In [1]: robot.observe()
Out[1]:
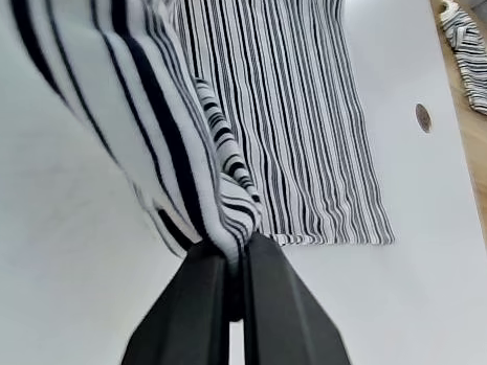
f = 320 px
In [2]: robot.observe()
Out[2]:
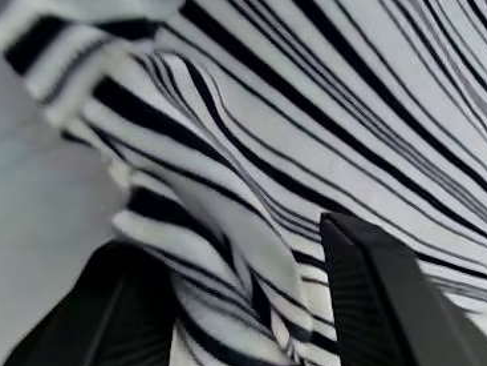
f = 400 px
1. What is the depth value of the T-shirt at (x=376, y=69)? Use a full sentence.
The z-distance from the camera to the T-shirt at (x=376, y=69) is 12.0cm.
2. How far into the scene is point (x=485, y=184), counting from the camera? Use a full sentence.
Looking through the camera, point (x=485, y=184) is about 16.4cm away.
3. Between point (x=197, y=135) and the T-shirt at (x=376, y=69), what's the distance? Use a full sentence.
Measured in 3D, the distance from point (x=197, y=135) to the T-shirt at (x=376, y=69) is 7.1cm.
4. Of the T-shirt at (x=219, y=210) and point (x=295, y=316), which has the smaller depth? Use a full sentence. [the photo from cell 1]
Out of the T-shirt at (x=219, y=210) and point (x=295, y=316), closest to the camera is point (x=295, y=316).
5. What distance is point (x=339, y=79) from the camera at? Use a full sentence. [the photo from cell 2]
From the lens, point (x=339, y=79) is about 11.3cm away.
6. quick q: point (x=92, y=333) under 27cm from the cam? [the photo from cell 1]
yes
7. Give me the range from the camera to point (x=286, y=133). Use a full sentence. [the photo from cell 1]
The camera sees point (x=286, y=133) at a depth of 28.7cm.
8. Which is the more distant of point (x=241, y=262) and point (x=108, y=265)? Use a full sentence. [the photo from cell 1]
Between point (x=241, y=262) and point (x=108, y=265), the greater distance from the camera belongs to point (x=108, y=265).
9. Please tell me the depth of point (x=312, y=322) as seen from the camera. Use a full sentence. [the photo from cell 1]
Looking through the camera, point (x=312, y=322) is about 6.1cm away.
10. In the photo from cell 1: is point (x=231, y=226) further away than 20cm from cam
no
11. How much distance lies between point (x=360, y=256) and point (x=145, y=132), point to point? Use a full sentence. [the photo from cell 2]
The distance separating point (x=360, y=256) and point (x=145, y=132) is roughly 4.4cm.
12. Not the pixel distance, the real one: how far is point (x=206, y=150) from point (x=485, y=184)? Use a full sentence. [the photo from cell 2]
Point (x=206, y=150) and point (x=485, y=184) are 13.9cm apart.
